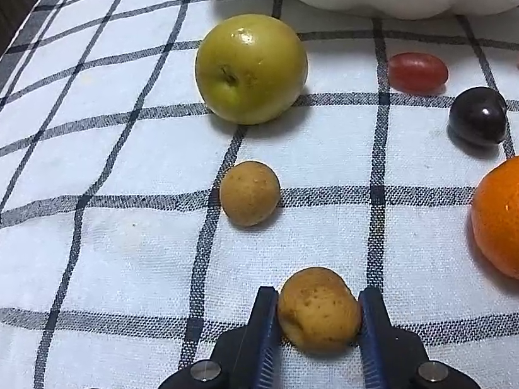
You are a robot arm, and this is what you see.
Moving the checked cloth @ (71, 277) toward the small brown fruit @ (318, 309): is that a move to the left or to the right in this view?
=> right
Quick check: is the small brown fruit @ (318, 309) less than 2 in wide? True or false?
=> true
